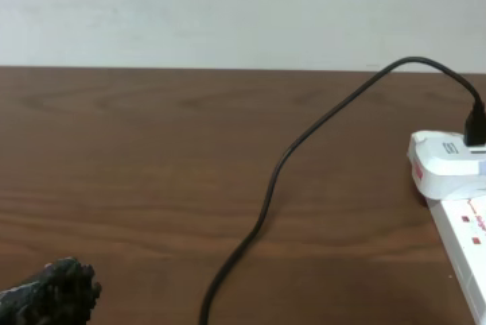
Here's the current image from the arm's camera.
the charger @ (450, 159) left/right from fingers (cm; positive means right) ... 11.4
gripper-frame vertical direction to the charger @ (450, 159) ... down
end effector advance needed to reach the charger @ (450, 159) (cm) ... 22.3
